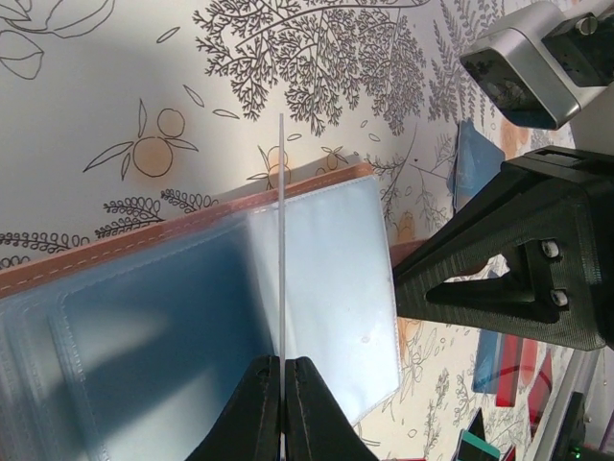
<question>Estimate the distance from the camera to the spot at (530, 248).</question>
<answer>~0.173 m.</answer>
<question>The spot at (33, 111) to the spot at (186, 60), how far?</question>
<answer>~0.044 m.</answer>
<question>Looking at this photo, is the spot at (234, 407) farther from the camera than the spot at (186, 60)?</question>
<answer>No.</answer>
<question>What is the distance between the spot at (530, 248) and the spot at (129, 330), measured point to point?</question>
<answer>~0.154 m.</answer>
